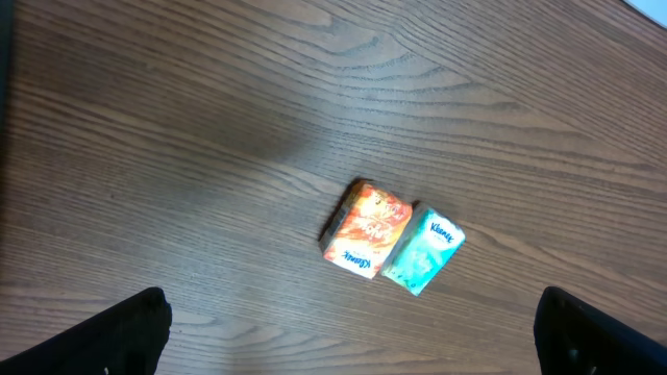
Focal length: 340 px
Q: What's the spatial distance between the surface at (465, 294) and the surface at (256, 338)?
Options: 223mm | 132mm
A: 223mm
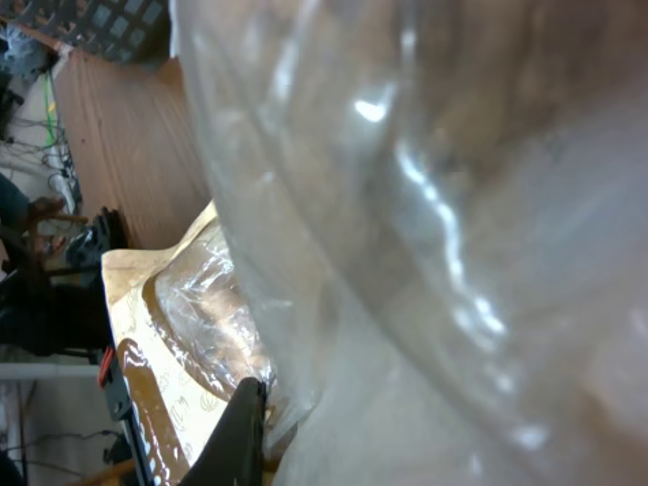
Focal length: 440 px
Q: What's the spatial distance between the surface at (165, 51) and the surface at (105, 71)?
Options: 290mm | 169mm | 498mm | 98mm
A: 169mm
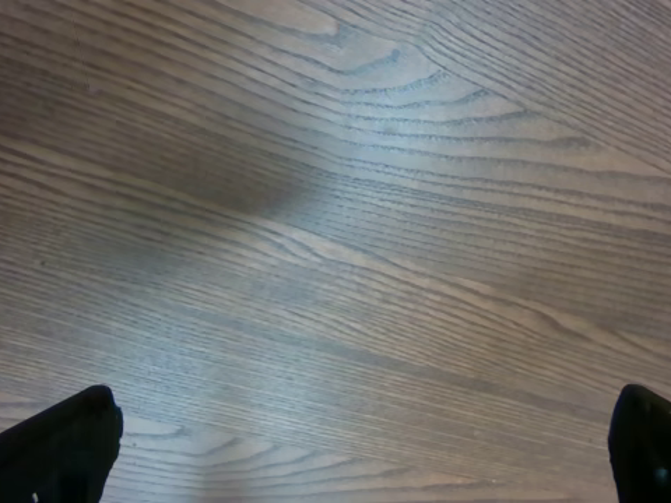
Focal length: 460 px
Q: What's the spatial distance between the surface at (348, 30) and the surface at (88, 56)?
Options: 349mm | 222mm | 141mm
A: 141mm
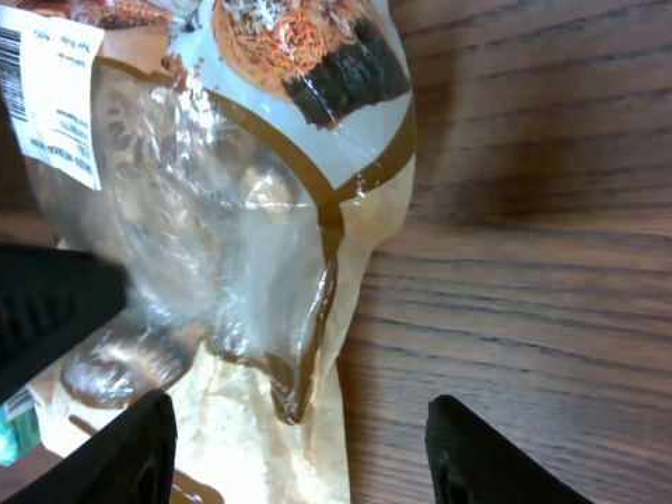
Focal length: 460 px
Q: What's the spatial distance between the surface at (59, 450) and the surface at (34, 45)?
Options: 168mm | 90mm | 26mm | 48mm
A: 168mm
